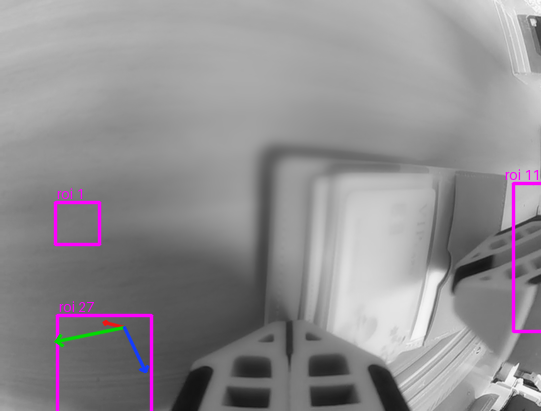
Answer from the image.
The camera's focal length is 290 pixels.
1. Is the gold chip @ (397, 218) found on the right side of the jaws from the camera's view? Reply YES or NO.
YES
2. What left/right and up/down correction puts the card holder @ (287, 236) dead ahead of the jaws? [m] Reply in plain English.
Correction is 0.000 meters to the left and 0.034 meters up.
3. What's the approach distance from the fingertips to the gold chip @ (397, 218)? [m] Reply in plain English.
Around 0.028 meters forward.
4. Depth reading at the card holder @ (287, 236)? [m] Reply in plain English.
0.087 meters or so.
